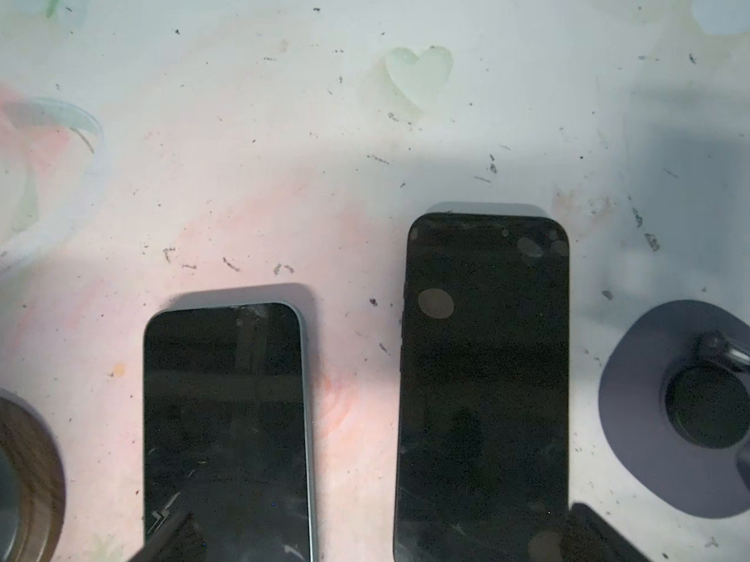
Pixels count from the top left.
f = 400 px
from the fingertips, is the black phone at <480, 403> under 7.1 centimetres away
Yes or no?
No

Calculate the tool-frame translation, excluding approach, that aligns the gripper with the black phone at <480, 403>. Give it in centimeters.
Right by 4.7 centimetres and down by 2.6 centimetres

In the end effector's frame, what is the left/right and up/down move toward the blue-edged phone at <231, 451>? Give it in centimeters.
Left by 6.1 centimetres and down by 4.4 centimetres

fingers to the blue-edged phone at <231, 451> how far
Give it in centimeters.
~10.0 centimetres

